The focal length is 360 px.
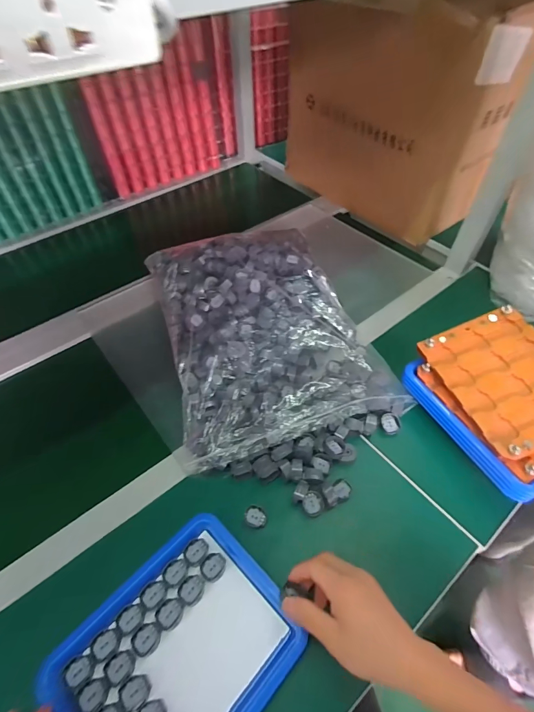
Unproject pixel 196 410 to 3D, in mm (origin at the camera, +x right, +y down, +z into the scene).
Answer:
(-97, 75, 498)

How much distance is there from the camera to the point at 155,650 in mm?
373

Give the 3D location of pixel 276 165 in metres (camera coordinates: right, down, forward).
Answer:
(0.028, -0.567, 1.082)

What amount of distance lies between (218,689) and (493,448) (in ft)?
1.306

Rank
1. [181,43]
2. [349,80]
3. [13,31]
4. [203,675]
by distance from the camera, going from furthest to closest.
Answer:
[181,43] > [349,80] > [203,675] > [13,31]

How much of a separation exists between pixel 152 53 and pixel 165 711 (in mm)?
519

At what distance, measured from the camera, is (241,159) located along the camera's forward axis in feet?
3.641

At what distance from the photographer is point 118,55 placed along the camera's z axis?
0.181m

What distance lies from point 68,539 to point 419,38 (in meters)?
0.902

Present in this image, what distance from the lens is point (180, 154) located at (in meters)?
0.983

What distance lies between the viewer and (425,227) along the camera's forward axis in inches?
30.42

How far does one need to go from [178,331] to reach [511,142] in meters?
0.594

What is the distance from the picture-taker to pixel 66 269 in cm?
100.8

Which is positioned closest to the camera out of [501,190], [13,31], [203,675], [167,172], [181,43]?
[13,31]

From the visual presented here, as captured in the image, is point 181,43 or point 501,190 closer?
point 501,190

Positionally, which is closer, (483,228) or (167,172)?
(483,228)

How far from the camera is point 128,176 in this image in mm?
940

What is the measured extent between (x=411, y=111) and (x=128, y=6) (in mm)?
649

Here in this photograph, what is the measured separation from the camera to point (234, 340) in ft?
1.854

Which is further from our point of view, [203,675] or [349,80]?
[349,80]

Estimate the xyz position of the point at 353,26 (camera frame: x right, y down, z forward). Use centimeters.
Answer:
(15.5, -59.3, 65.4)

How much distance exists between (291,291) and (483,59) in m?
0.454

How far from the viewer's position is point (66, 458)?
949 mm
